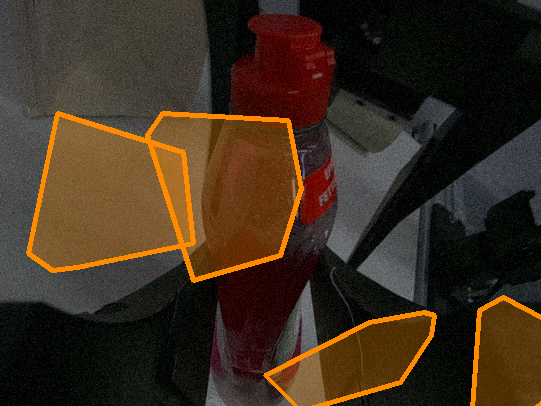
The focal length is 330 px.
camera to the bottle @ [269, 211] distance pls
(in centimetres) 10.5 cm.
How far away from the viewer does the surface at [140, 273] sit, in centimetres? 25.9 cm.
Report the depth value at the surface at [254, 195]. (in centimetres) 10.4 cm.
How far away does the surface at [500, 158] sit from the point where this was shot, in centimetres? 65.5 cm.
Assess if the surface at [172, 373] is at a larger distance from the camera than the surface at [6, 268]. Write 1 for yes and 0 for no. 0
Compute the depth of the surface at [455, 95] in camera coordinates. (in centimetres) 13.5 cm.
